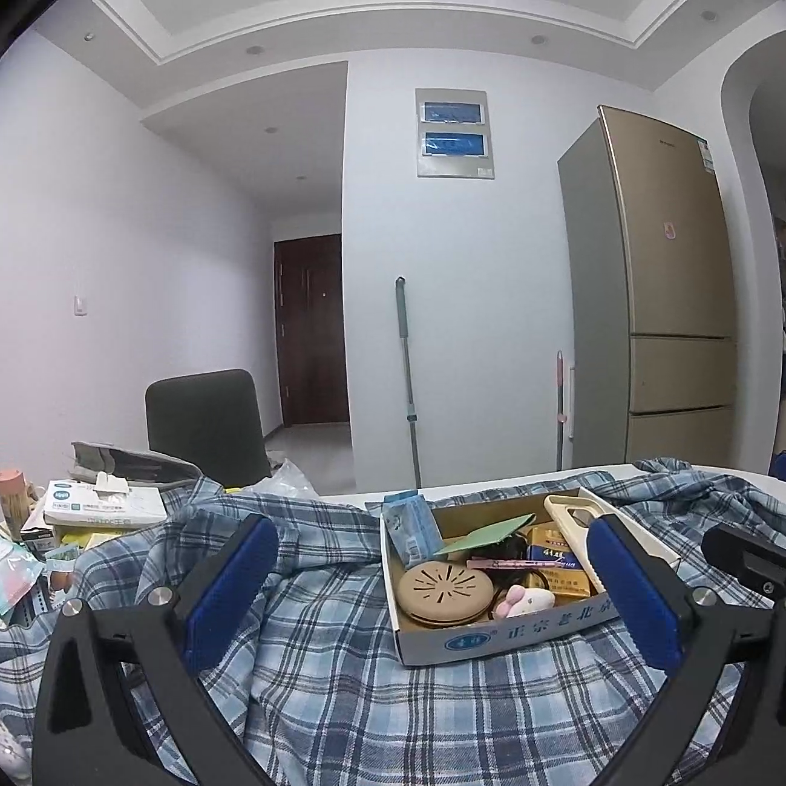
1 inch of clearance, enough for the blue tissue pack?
No.
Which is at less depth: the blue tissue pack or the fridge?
blue tissue pack
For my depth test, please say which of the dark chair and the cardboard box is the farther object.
dark chair
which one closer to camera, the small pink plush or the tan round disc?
small pink plush
